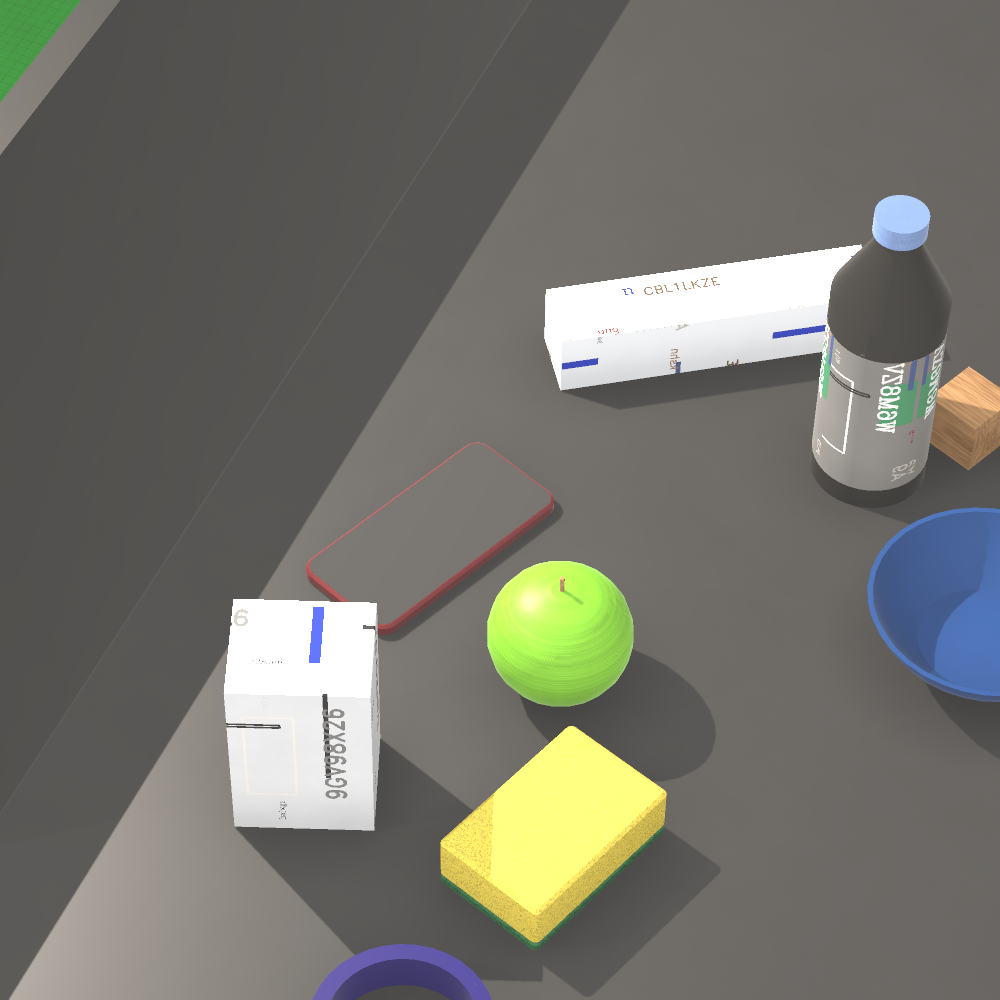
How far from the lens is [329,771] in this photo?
175.0cm

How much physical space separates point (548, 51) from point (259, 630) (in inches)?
24.18

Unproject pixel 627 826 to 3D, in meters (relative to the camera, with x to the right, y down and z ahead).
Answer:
(0.066, 0.169, 1.749)

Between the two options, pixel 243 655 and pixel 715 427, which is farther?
pixel 715 427

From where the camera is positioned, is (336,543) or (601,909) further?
(336,543)

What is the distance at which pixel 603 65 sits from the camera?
7.198 feet

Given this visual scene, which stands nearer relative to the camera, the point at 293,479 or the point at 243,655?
the point at 243,655

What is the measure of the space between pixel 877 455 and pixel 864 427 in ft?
0.077

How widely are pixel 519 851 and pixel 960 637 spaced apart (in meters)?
0.300

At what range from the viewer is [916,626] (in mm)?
1879

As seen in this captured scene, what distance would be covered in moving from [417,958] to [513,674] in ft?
0.588

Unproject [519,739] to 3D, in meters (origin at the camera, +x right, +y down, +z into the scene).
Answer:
(0.011, 0.130, 1.830)

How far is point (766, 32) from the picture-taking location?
7.275 ft

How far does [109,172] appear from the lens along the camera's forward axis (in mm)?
1944

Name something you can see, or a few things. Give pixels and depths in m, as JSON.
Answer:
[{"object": "phone", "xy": [431, 536], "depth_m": 1.914}, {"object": "bottle", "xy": [881, 362], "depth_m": 1.853}]

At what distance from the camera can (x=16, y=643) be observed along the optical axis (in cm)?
203.2

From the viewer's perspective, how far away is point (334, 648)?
1722 millimetres

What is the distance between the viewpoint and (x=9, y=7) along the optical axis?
3405mm
